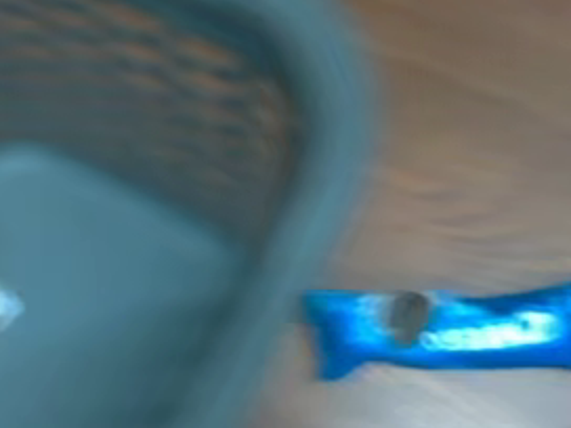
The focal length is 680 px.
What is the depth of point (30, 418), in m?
0.450
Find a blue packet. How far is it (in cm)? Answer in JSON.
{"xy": [435, 328], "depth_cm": 44.2}
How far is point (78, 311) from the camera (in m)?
0.467
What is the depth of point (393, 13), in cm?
53.4
